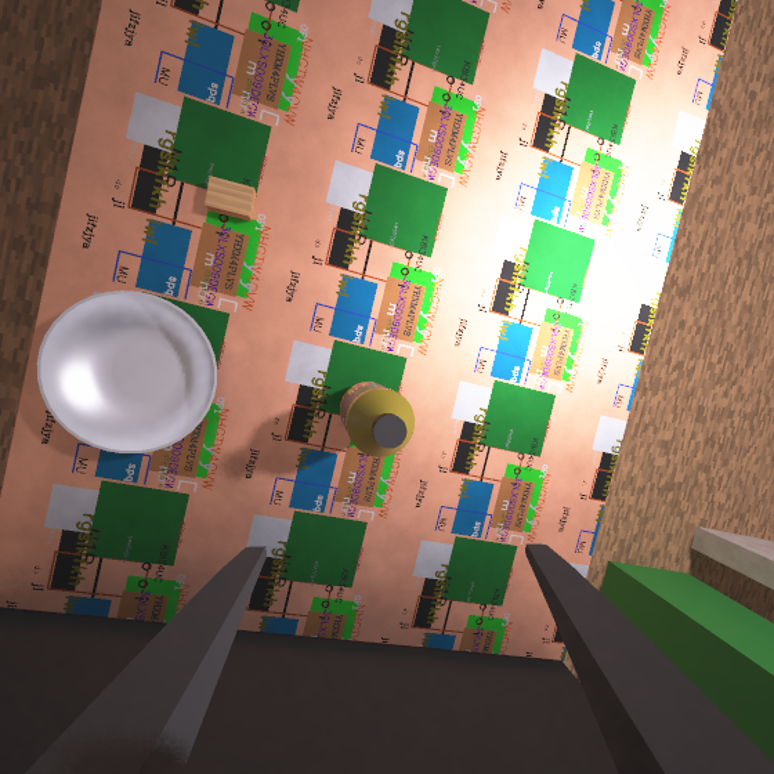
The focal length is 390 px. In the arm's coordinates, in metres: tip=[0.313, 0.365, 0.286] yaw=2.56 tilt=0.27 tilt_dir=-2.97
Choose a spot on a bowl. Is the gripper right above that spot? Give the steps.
Bowl: pixel (126, 372)
Going straight down, the gripper lands at: (339, 418)
Error right in the picture ≈ -0.233 m
Error up in the picture ≈ 0.063 m
Picture right, in the arm's axes = (cos(yaw), sin(yaw)) = (cos(2.56), sin(2.56)) = (-0.836, 0.549)
Picture up, in the arm's axes = (-sin(yaw), cos(yaw)) = (-0.549, -0.836)
Move = error right × picture right + error up × picture up = -0.233 × (-0.836, 0.549) + 0.063 × (-0.549, -0.836) = (0.160, -0.181) m
Goal = tip + move = (0.313, 0.365) + (0.160, -0.181) = (0.473, 0.184) m
Length of the move = √(0.160² + (-0.181)²) = 0.242 m
Lined up (within 0.02 m)? 0.242 ≥ 0.02, so no
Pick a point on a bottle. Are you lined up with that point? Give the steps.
Bottle: pixel (376, 418)
Going straight down, the gripper lands at: (339, 418)
Error right in the picture ≈ 0.025 m
Error up in the picture ≈ 0.021 m
Picture right, in the arm's axes = (cos(yaw), sin(yaw)) = (cos(2.56), sin(2.56)) = (-0.836, 0.549)
Picture up, in the arm's axes = (-sin(yaw), cos(yaw)) = (-0.549, -0.836)
Move = error right × picture right + error up × picture up = 0.025 × (-0.836, 0.549) + 0.021 × (-0.549, -0.836) = (-0.032, -0.004) m
Goal = tip + move = (0.313, 0.365) + (-0.032, -0.004) = (0.281, 0.361) m
Length of the move = √((-0.032)² + (-0.004)²) = 0.032 m
Lined up (within 0.02 m)? 0.032 ≥ 0.02, so no
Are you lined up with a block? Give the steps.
Block: pixel (230, 198)
Going straight down, the gripper lands at: (339, 418)
Error right in the picture ≈ -0.113 m
Error up in the picture ≈ 0.250 m
Picture right, in the arm's axes = (cos(yaw), sin(yaw)) = (cos(2.56), sin(2.56)) = (-0.836, 0.549)
Picture up, in the arm's axes = (-sin(yaw), cos(yaw)) = (-0.549, -0.836)
Move = error right × picture right + error up × picture up = -0.113 × (-0.836, 0.549) + 0.250 × (-0.549, -0.836) = (-0.043, -0.271) m
Goal = tip + move = (0.313, 0.365) + (-0.043, -0.271) = (0.270, 0.094) m
Length of the move = √((-0.043)² + (-0.271)²) = 0.274 m
Lined up (within 0.02 m)? 0.274 ≥ 0.02, so no
